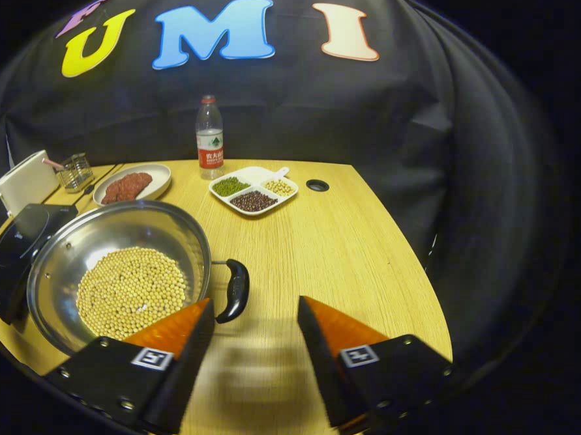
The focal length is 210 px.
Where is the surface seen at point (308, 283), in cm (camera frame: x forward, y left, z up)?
(26.5, -2.7, -9.9)

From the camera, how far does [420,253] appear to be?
655 mm

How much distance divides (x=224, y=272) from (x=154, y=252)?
0.108 meters

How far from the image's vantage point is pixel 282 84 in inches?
17.24

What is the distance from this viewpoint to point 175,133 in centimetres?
48.2

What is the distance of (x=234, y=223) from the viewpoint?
345 millimetres

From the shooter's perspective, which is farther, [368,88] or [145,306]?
[368,88]

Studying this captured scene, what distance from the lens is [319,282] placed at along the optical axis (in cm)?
26.7

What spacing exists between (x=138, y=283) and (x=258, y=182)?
31.8 cm

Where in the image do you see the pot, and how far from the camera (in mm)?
(120, 273), 206 mm

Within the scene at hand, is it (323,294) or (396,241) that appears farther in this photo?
(396,241)

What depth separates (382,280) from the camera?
276 mm

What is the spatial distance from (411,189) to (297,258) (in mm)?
498

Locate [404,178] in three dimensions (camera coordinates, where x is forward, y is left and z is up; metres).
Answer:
(0.573, -0.360, 0.134)

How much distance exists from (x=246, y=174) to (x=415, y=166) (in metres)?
0.498

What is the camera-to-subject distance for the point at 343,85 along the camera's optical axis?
44.1 cm

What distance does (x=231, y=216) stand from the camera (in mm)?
359

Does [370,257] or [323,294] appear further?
[370,257]
